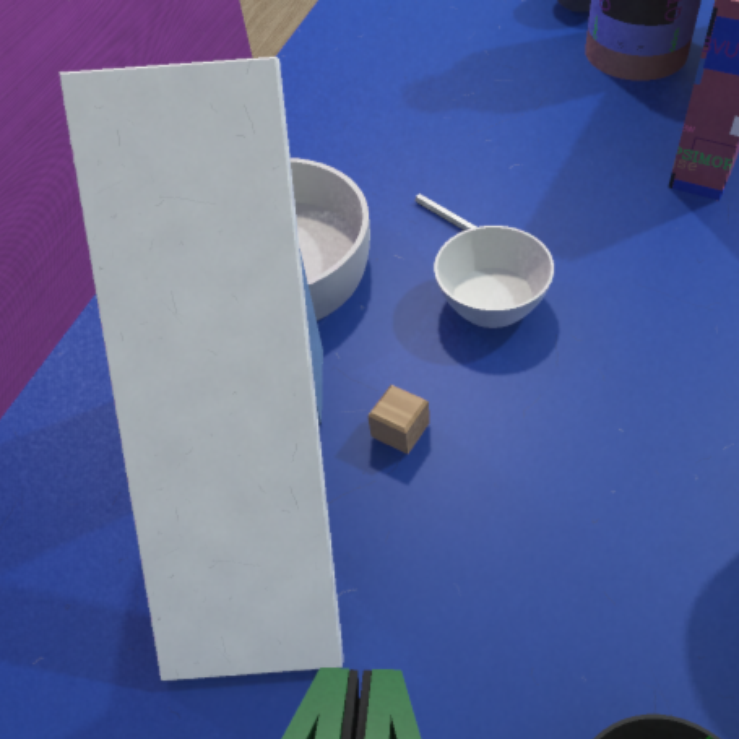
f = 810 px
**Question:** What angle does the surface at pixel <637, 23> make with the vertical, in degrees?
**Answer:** 0

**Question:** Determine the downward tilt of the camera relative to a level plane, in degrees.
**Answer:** 51

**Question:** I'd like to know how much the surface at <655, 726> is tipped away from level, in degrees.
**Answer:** 87

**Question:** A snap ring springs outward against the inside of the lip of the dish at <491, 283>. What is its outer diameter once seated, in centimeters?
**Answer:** 4.8

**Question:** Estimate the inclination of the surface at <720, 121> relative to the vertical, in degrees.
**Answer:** 0

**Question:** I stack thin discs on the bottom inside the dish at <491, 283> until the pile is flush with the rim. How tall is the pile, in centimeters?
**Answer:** 1.8

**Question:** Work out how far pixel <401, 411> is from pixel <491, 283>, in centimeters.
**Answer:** 8.8

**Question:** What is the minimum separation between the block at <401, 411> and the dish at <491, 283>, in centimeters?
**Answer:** 4.6

